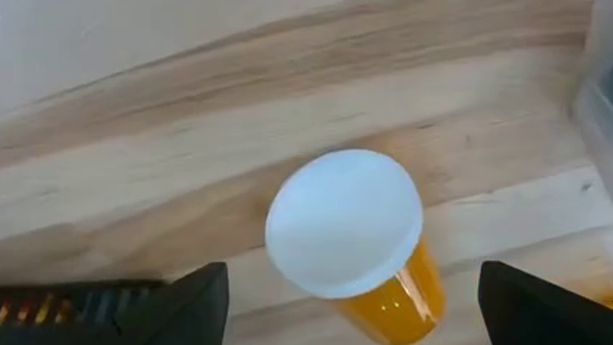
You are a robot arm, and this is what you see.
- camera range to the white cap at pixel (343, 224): 12.6 centimetres
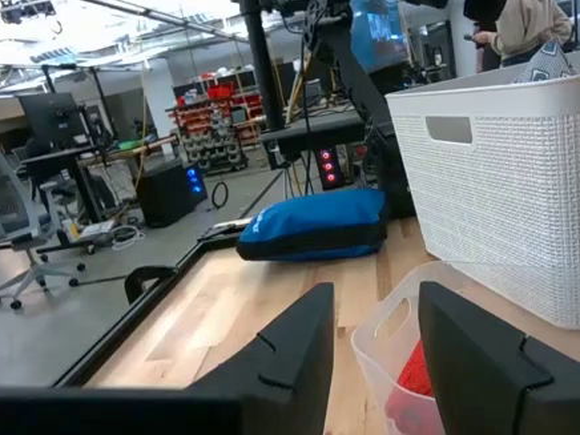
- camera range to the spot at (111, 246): 453.6 centimetres
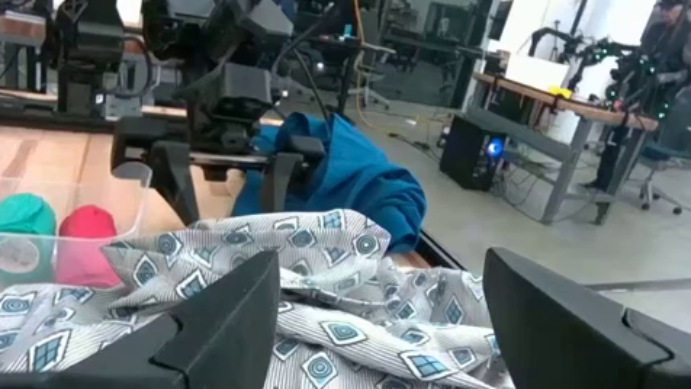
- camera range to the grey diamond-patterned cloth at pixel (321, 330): 27.8 centimetres
